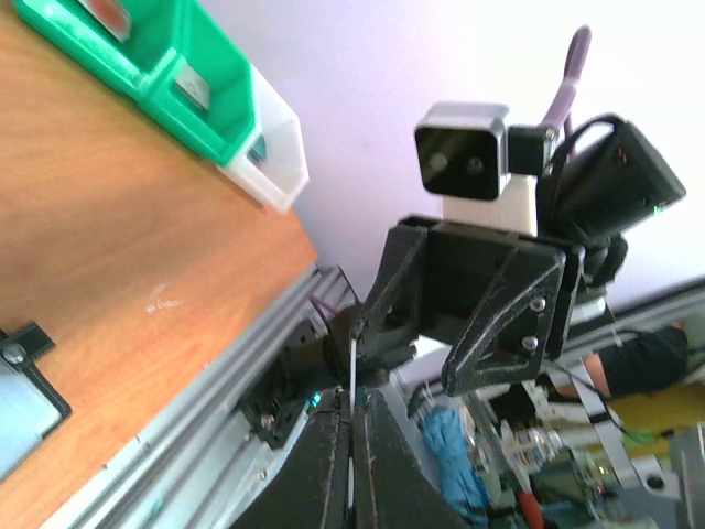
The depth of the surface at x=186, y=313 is 414 mm.
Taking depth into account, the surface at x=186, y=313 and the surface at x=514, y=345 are 314 mm apart.
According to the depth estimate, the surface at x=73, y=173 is 362 mm from the camera.
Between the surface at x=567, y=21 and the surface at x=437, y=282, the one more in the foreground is the surface at x=437, y=282.
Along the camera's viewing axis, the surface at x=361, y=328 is 188 mm out.
